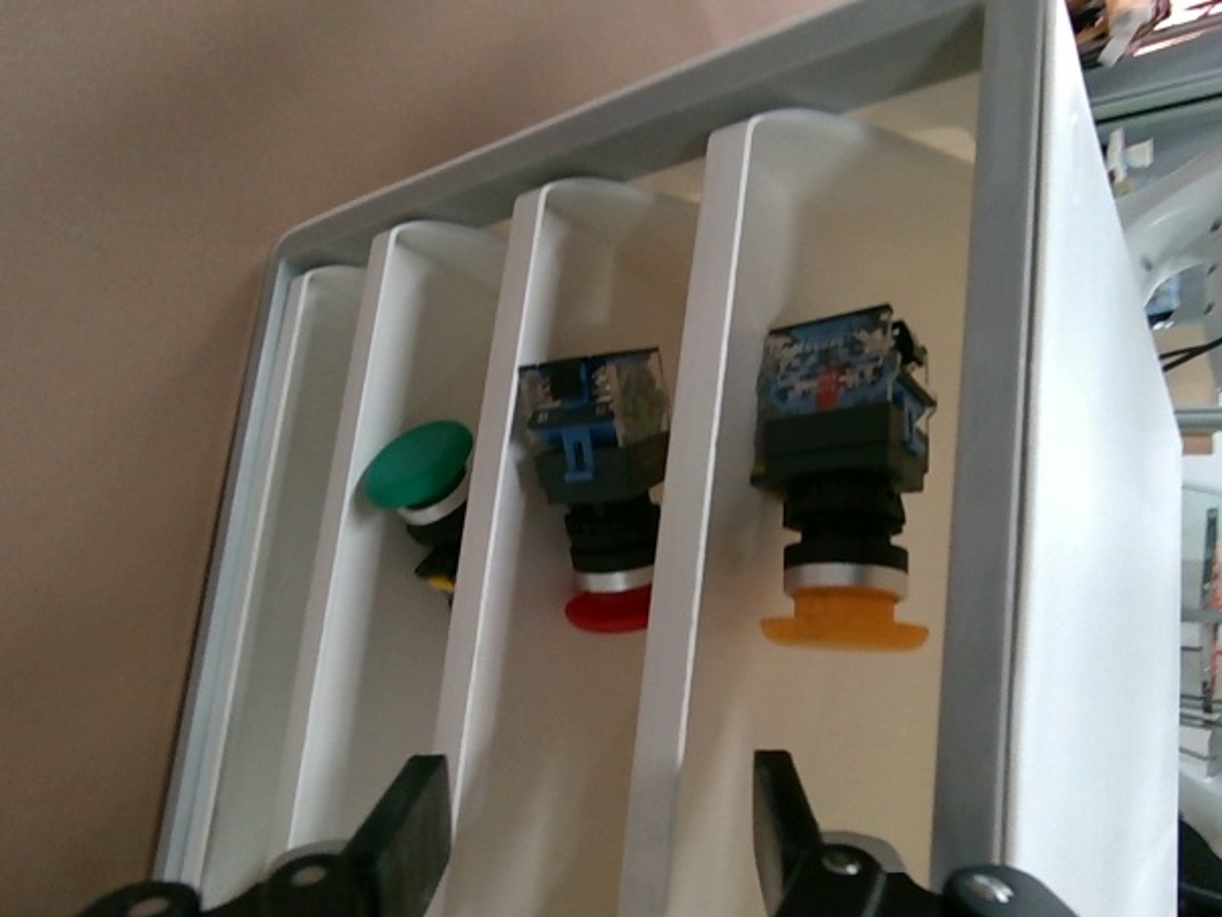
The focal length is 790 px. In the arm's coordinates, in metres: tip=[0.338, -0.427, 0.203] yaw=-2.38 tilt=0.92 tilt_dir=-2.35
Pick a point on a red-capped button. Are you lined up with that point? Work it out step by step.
Red-capped button: pixel (606, 505)
Going straight down, the gripper lands at: (293, 684)
Error right in the picture ≈ 0.043 m
Error up in the picture ≈ 0.055 m
Picture right, in the arm's axes = (cos(yaw), sin(yaw)) = (cos(-2.38), sin(-2.38)) = (-0.724, -0.690)
Picture up, in the arm's axes = (-sin(yaw), cos(yaw)) = (0.690, -0.724)
Move = error right · picture right + error up · picture up = 0.043 · (-0.724, -0.690) + 0.055 · (0.690, -0.724) = (0.007, -0.069) m
Target = tip + move = (0.338, -0.427) + (0.007, -0.069) = (0.345, -0.496) m
Distance to move = √(0.007² + (-0.069)²) = 0.069 m
Lined up (within 0.02 m)? 0.069 ≥ 0.02, so no
